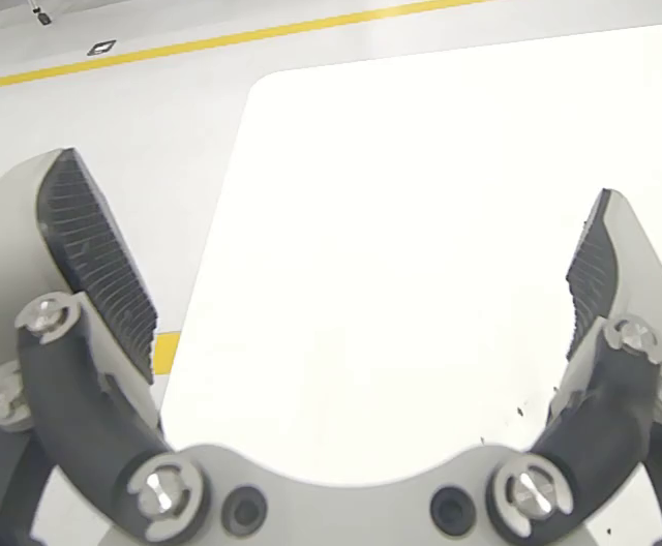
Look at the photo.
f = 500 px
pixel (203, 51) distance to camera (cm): 201.9
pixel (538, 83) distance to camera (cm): 40.6
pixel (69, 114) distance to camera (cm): 194.3
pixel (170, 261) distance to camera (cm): 138.4
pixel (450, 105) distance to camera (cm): 41.3
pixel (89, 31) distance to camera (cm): 239.7
